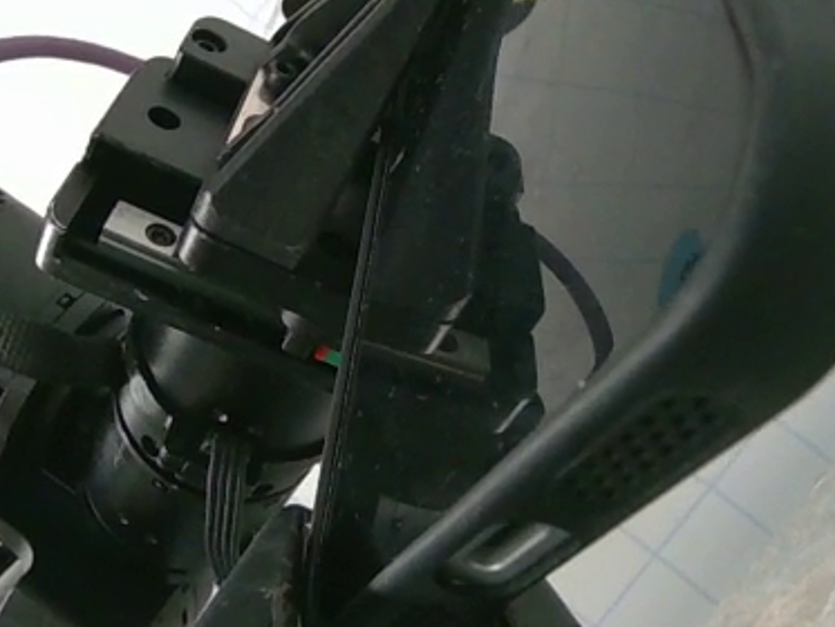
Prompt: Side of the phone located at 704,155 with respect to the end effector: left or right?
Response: right

